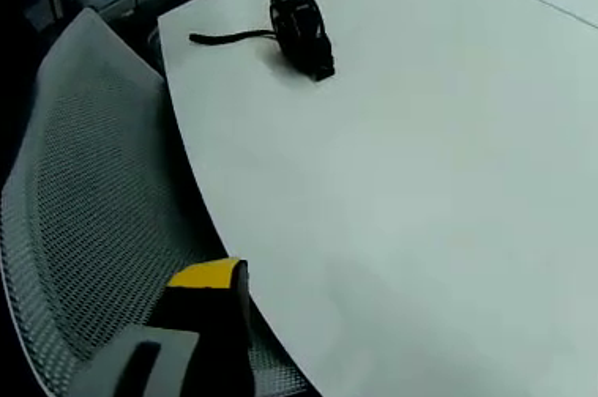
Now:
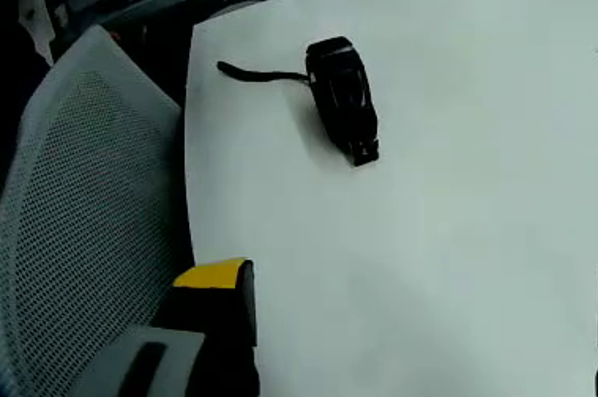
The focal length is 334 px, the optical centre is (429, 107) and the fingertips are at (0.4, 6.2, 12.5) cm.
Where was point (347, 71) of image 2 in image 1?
[305, 6]
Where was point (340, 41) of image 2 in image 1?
out of view
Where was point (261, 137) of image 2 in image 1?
[237, 79]
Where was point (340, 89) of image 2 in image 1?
[300, 21]
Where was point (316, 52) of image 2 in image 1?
out of view
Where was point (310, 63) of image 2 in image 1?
[273, 7]
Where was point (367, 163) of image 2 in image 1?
[328, 77]
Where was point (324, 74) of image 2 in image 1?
[286, 10]
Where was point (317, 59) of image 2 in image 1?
[280, 2]
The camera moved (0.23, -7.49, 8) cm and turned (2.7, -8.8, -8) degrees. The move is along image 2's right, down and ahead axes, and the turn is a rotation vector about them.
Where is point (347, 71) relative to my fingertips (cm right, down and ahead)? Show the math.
Match in image 1: (305, 6)
Lens distortion: too large to triangulate
Depth ≈ 27.2 cm
Right of the camera = (x - centre x) × depth / focal length = (347 - 429) × 27.2 / 334 = -6.7 cm
Down from the camera = (y - centre y) × depth / focal length = (71 - 107) × 27.2 / 334 = -2.9 cm
From the fingertips = (right, down, depth) - fingertips = (-6.7, -2.9, 27.2) - (0.4, 6.2, 12.5) = (-7.1, -9.1, 14.7) cm
Between the fingers? no
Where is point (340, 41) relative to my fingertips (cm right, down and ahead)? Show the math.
Match in image 1: out of view, so can't triangulate
Depth ≈ 29.1 cm
Right of the camera ≈ -8.1 cm
Down from the camera ≈ -6.0 cm
From the fingertips = (right, down, depth) - fingertips = (-8.1, -6.0, 29.1) - (0.4, 6.2, 12.5) = (-8.5, -12.2, 16.6) cm
Between the fingers? no
